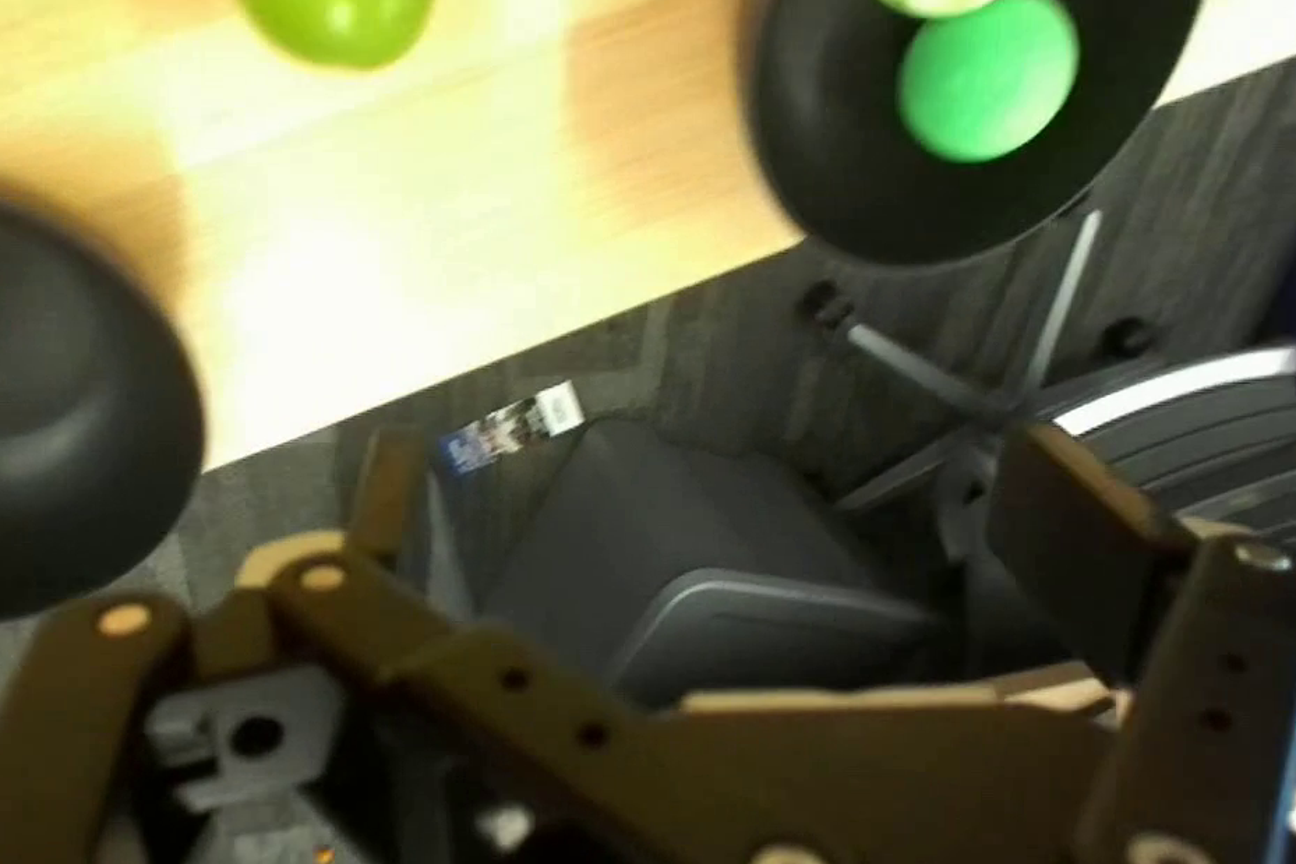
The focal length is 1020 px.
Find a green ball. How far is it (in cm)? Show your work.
Location: (988, 70)
Endpoints: (965, 14), (1018, 147)
Size in the image = √((1018 − 965)² + (147 − 14)²) = 143 px
True size ≈ 5.1 cm
Distance = focal length × true size ÷ size in the image = 1020 × 5.1 ÷ 143 = 36.4 cm
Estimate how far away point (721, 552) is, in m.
1.132
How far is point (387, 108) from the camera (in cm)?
36.5
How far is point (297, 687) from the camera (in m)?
0.101
